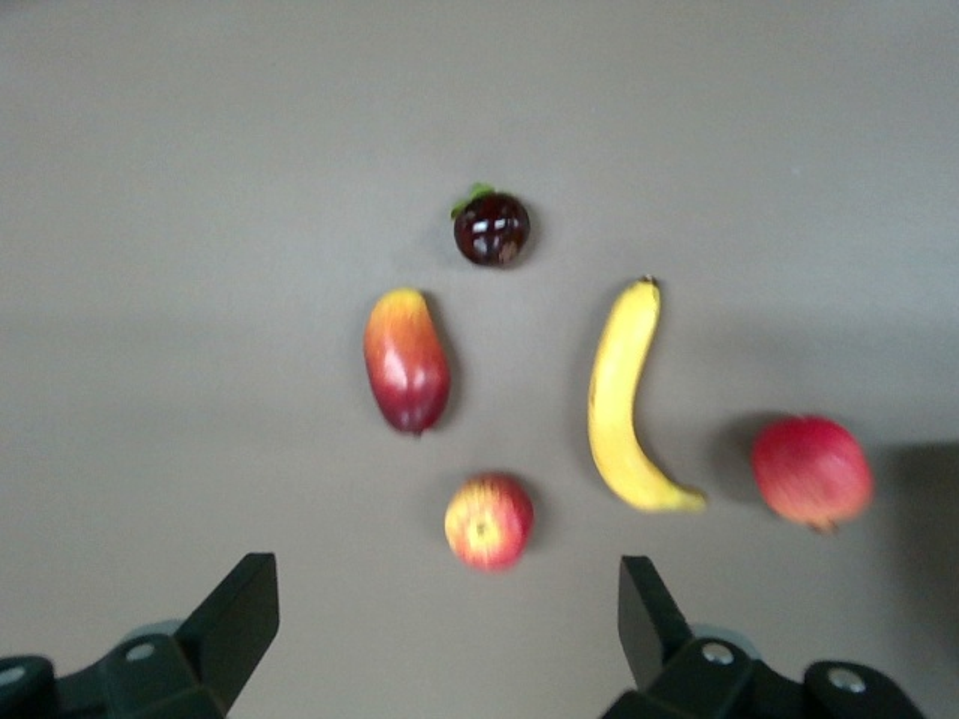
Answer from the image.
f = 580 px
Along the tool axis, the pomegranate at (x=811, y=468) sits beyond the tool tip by 0.23 meters.
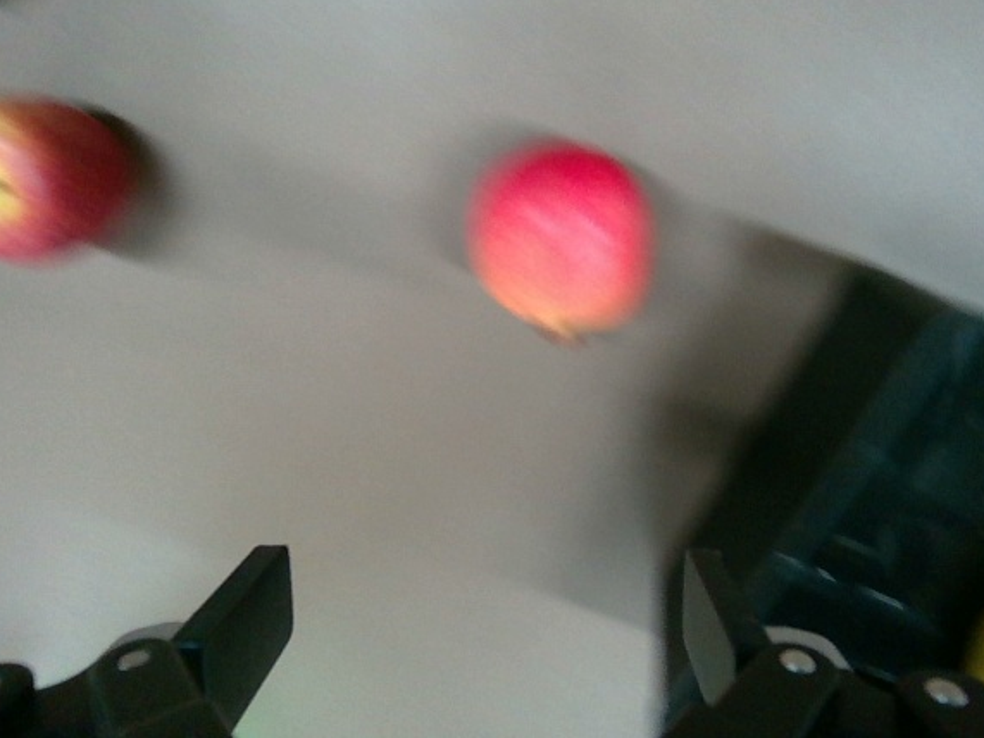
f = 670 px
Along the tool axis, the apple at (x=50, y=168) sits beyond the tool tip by 0.13 meters.
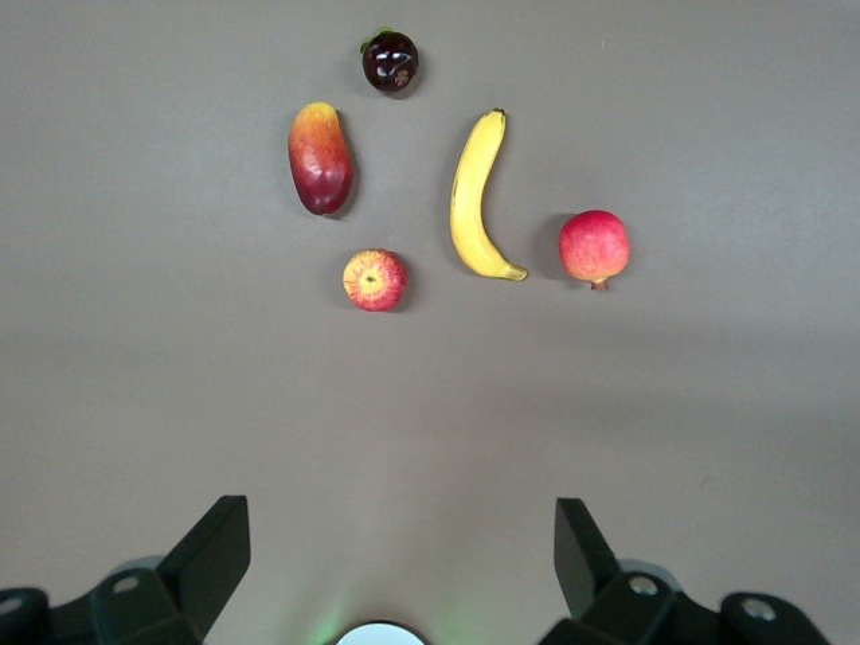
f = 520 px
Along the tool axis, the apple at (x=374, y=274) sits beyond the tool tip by 0.42 meters.
